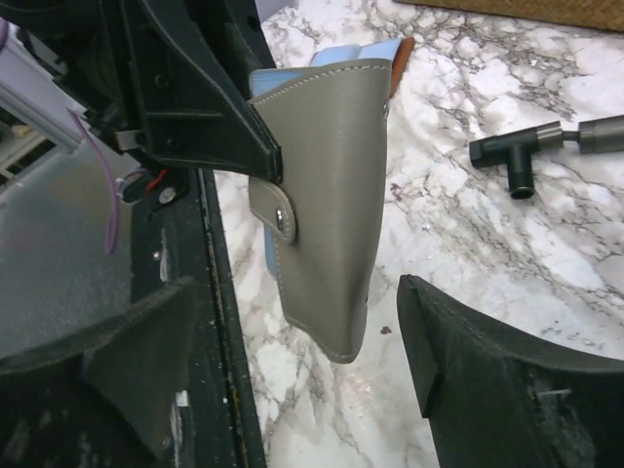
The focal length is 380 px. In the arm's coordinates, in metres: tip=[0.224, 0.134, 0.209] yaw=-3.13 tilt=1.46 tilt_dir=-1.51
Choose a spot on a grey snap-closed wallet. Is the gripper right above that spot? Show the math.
Grey snap-closed wallet: at (324, 116)
Spot straight below the gripper: (304, 290)
Error right in the picture ≈ 0.030 m
Error up in the picture ≈ 0.036 m
Picture right, in the arm's axes = (cos(yaw), sin(yaw)) = (cos(-3.13), sin(-3.13)) = (-1.000, -0.012)
Picture up, in the arm's axes = (-sin(yaw), cos(yaw)) = (0.012, -1.000)
Move = error right × picture right + error up × picture up = 0.030 × (-1.000, -0.012) + 0.036 × (0.012, -1.000) = (-0.030, -0.036) m
Goal = tip + move = (0.224, 0.134) + (-0.030, -0.036) = (0.194, 0.098) m
Distance to move = √((-0.030)² + (-0.036)²) = 0.047 m
Lined up (within 0.02 m)? 0.047 ≥ 0.02, so no
